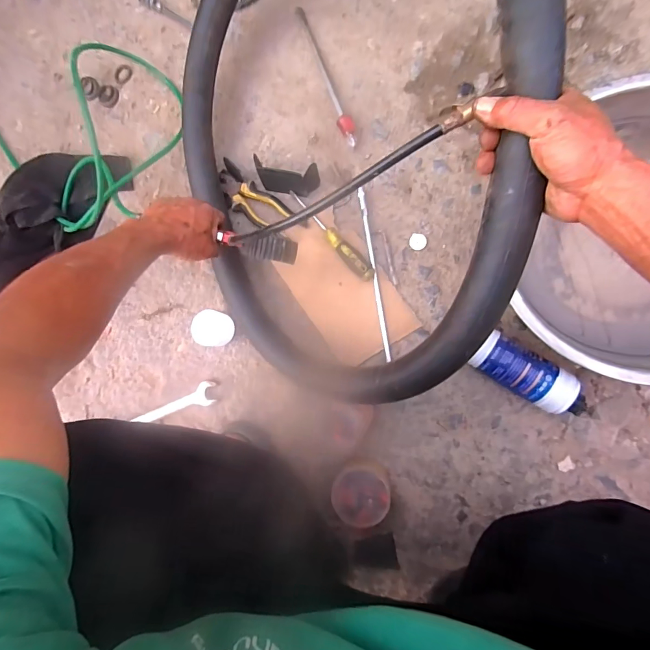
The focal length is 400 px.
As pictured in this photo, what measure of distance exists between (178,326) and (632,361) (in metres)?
0.675

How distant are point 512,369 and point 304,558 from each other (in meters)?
0.429

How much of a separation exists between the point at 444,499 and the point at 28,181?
2.963 ft

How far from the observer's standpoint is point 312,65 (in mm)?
681

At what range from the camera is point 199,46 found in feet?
2.023

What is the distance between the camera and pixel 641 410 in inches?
23.12

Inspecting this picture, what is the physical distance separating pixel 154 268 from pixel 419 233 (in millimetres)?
466

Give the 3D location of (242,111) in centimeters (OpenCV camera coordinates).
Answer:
(-14.7, -38.0, 70.5)

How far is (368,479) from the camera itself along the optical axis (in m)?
0.634

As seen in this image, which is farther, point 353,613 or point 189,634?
point 353,613

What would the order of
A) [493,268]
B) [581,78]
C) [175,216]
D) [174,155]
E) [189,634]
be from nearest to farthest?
[189,634] < [493,268] < [175,216] < [581,78] < [174,155]

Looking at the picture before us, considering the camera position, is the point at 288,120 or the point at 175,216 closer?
the point at 175,216

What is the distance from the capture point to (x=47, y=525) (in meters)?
0.212

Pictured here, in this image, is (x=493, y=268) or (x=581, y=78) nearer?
(x=493, y=268)

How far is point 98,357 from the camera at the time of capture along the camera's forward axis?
2.384ft

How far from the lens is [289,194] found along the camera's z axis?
66.4 cm

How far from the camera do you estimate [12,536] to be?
7.76 inches

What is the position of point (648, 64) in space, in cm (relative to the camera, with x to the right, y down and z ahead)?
(48.7, -39.2, 60.0)

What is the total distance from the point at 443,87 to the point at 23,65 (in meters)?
0.835

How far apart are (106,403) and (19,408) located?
0.535 metres

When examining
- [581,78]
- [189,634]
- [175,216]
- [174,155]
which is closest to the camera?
[189,634]

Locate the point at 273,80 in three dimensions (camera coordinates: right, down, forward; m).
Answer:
(-0.091, -0.431, 0.697)

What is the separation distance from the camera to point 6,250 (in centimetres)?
70.8
